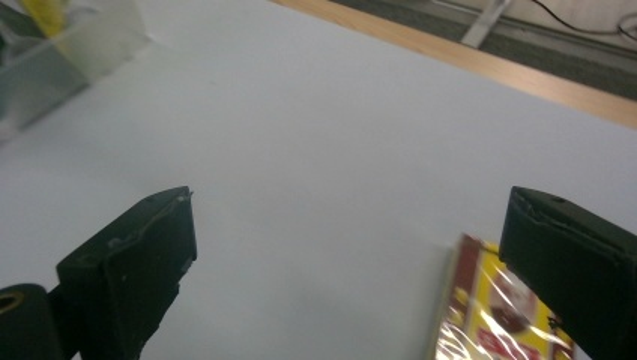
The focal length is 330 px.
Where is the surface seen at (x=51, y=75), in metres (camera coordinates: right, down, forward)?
(-0.216, -0.085, 0.263)

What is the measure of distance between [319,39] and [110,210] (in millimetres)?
235

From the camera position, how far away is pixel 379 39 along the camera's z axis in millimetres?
316

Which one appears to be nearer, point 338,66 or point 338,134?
point 338,134

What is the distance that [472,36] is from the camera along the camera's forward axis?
123.9 centimetres

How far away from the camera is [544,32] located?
1.268 meters

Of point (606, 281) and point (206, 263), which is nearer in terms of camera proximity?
point (606, 281)

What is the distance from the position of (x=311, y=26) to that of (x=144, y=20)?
0.589 feet

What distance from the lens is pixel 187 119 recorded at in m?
0.269

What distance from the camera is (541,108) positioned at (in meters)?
0.260

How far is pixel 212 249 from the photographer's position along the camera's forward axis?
8.15 inches

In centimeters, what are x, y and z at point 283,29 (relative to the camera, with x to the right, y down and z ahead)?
(-3.5, -15.3, 33.0)

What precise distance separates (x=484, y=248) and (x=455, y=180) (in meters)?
0.063

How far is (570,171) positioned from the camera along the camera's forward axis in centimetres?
22.8

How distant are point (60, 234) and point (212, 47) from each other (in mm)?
207

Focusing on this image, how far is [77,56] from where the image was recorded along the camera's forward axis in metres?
0.271

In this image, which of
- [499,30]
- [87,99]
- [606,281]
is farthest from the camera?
[499,30]

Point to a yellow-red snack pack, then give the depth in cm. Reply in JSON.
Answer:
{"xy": [499, 315], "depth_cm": 15.8}
